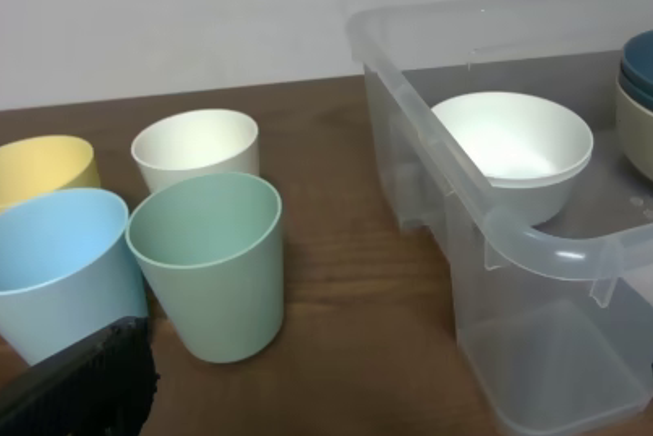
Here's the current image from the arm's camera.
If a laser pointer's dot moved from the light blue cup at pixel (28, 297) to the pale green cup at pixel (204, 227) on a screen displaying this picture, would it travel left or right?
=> Right.
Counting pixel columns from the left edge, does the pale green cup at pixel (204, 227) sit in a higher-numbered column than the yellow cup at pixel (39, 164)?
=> Yes.
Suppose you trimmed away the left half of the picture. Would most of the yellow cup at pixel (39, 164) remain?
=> No.
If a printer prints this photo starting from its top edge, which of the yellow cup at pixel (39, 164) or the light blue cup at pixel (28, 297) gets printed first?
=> The yellow cup.
